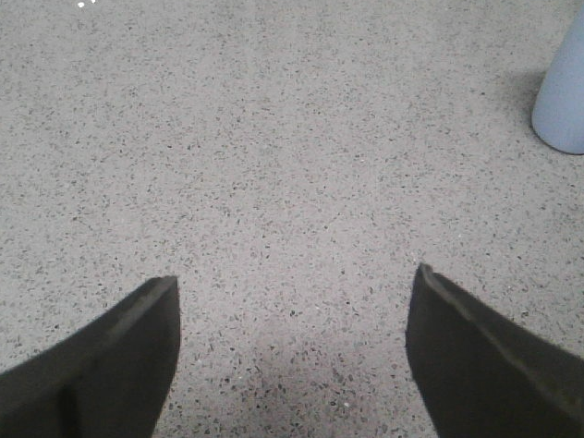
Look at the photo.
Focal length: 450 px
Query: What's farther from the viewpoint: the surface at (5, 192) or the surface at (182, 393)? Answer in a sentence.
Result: The surface at (5, 192) is the more distant one.
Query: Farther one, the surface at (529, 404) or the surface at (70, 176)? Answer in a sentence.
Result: It would be the surface at (70, 176).
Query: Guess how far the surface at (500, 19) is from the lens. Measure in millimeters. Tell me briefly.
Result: Maybe 420 mm.
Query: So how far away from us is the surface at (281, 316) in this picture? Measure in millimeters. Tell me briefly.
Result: About 264 mm from the camera.
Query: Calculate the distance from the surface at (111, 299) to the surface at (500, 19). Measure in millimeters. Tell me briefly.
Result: About 410 mm apart.
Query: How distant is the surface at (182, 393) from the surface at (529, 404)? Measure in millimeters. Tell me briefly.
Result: 204 mm
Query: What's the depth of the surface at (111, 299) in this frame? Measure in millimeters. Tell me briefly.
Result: Somewhere near 265 mm.
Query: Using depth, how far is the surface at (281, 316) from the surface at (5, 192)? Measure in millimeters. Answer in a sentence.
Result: My estimate is 199 mm.
